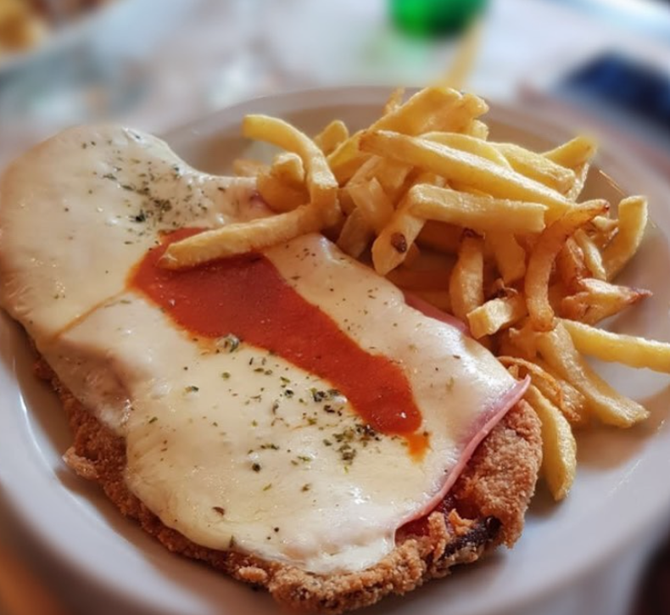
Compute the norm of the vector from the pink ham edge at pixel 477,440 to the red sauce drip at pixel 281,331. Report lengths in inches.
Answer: 3.2 in
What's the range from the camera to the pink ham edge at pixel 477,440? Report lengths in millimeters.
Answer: 404 mm
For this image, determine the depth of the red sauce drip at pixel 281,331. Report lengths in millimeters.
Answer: 445 mm
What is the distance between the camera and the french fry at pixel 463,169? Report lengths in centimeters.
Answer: 45.5 cm
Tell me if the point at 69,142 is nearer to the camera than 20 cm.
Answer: No
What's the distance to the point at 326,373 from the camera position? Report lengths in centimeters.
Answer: 42.9 cm
